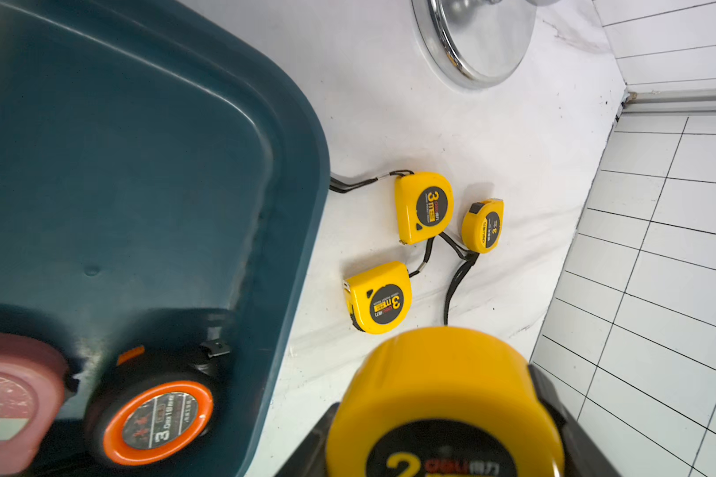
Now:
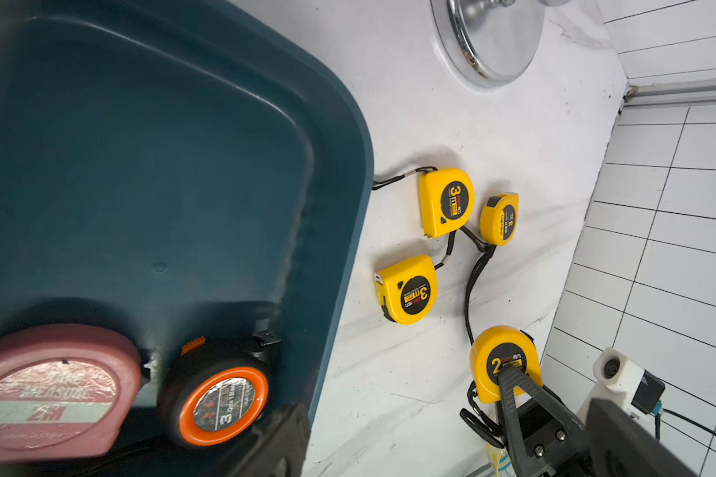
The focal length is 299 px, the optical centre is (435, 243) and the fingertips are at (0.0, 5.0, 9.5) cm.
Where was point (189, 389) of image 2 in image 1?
[117, 404]
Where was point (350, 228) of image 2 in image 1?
[303, 236]
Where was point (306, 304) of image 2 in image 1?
[259, 315]
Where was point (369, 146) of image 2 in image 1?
[323, 147]
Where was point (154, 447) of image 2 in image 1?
[82, 464]
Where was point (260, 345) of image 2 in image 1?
[206, 357]
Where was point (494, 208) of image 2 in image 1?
[476, 214]
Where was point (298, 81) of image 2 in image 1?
[247, 76]
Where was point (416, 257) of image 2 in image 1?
[389, 264]
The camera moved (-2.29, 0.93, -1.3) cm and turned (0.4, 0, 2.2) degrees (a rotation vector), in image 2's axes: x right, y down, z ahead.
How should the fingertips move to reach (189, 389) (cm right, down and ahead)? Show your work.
Same point in image 1: (117, 404)
Lens distortion: small
Without the rotation = (117, 404) rotated by (-0.4, 0, -2.2) degrees = (122, 419)
Shift in x = 122 - 189 = -67 px
Pixels from centre = 122 - 435 = -313 px
Depth = (focal length * move right - pixels from centre * move ahead) / shift = (299 * (-2.29) - (-313) * (-1.3)) / (-67) = (-684.71 - 406.9) / (-67) = -1091.61 / (-67) = 16.3 cm
Right of the camera: about -13.5 cm
Down from the camera: about 7.5 cm
From the fingertips = (right, down, depth) - fingertips = (-13.5, 7.5, 16.3) - (0.0, 5.0, 9.5) = (-13.5, 2.5, 6.8) cm
Between the fingers? no
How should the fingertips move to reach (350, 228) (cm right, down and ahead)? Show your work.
Same point in image 1: (303, 236)
Lens distortion: small
Without the rotation = (303, 236) rotated by (-0.4, 0, -2.2) degrees = (303, 243)
Shift in x = 303 - 350 = -47 px
Pixels from centre = 303 - 435 = -132 px
Depth = (focal length * move right - pixels from centre * move ahead) / shift = (299 * (-2.29) - (-132) * (-1.3)) / (-47) = (-684.71 - 171.6) / (-47) = -856.31 / (-47) = 18.2 cm
Right of the camera = (x - centre x) * depth / focal length = (350 - 435) * 18.2 / 299 = -5.2 cm
Down from the camera = (y - centre y) * depth / focal length = (228 - 243) * 18.2 / 299 = -0.9 cm
From the fingertips = (right, down, depth) - fingertips = (-5.2, -0.9, 18.2) - (0.0, 5.0, 9.5) = (-5.2, -5.9, 8.7) cm
Between the fingers? no
